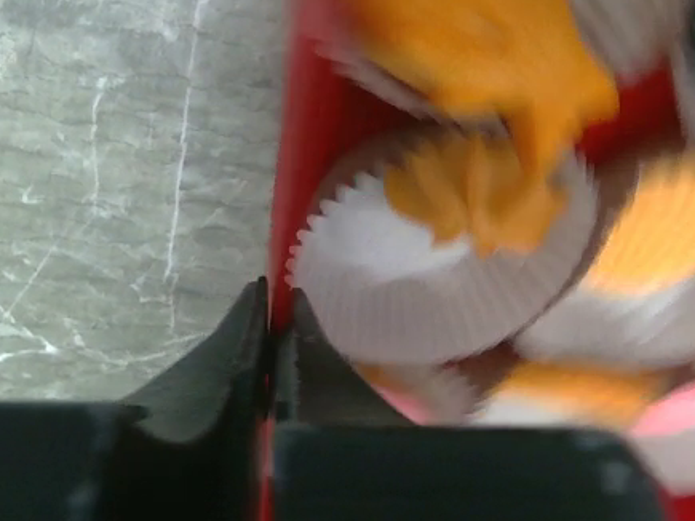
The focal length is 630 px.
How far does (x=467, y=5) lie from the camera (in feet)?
0.415

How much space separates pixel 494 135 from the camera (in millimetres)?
145

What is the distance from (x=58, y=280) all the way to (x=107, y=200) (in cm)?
3.9

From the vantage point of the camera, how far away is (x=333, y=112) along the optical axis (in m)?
0.147

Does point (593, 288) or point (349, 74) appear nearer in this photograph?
point (349, 74)

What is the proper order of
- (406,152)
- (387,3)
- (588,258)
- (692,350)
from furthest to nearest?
(692,350) > (588,258) > (406,152) > (387,3)

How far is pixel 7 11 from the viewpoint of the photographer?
133mm

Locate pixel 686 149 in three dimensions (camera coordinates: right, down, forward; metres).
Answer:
(0.082, -0.027, 0.156)

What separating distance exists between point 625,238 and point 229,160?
0.343ft

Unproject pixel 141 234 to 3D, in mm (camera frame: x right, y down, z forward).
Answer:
(-62, -8, 183)

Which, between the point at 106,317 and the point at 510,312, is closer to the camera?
the point at 510,312

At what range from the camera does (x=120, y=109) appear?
0.502 ft

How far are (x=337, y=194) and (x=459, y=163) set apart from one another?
29mm

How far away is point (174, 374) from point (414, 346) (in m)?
0.089

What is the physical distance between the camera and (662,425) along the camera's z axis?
22.0 centimetres

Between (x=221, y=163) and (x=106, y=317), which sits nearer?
(x=221, y=163)

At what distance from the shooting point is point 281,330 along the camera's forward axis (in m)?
0.115

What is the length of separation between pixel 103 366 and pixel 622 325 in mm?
174

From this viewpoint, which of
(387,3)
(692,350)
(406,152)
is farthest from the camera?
(692,350)

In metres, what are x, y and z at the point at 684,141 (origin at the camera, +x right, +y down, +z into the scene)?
(0.083, -0.029, 0.157)

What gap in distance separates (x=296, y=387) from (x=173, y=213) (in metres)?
0.106

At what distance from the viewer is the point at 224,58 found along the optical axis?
14.6cm

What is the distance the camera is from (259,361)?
0.324ft
